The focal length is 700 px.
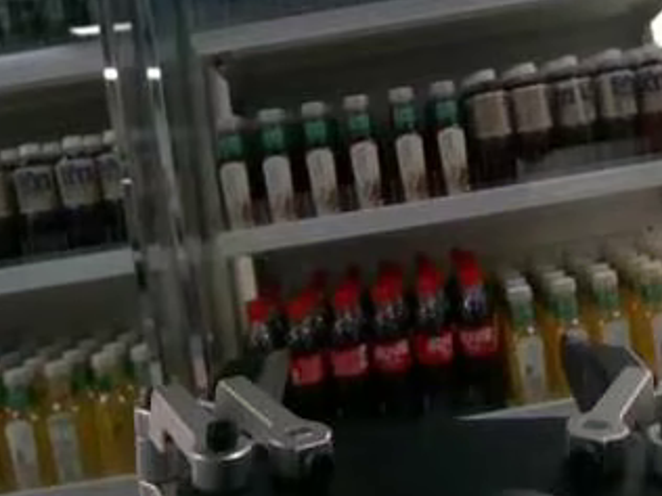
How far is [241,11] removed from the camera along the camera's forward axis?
1190 millimetres

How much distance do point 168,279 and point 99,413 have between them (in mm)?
293

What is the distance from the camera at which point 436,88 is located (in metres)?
1.159

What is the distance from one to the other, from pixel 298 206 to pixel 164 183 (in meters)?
0.234

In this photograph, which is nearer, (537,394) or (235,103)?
(537,394)

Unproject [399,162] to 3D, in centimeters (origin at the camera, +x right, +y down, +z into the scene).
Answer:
(11.7, -14.5, 115.6)

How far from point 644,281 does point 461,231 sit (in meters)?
0.434

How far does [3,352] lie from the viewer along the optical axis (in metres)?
1.417

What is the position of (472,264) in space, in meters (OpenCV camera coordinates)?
(0.250, 0.029, 1.204)

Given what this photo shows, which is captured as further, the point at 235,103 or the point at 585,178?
the point at 235,103

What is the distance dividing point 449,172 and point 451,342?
0.918ft

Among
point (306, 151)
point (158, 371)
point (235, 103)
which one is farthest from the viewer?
point (235, 103)

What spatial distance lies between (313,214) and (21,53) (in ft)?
1.794

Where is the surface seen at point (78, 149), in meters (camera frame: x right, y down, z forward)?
(-0.424, -0.169, 1.226)

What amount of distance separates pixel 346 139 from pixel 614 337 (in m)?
0.553

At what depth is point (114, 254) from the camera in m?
1.162

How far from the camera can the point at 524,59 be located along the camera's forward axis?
143.7cm

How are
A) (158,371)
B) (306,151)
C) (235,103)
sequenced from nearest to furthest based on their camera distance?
1. (158,371)
2. (306,151)
3. (235,103)

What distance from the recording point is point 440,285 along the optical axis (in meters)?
1.143

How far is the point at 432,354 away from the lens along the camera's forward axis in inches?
44.19

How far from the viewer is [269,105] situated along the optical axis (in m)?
1.455

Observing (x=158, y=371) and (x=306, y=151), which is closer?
(x=158, y=371)

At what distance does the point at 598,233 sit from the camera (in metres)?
1.421
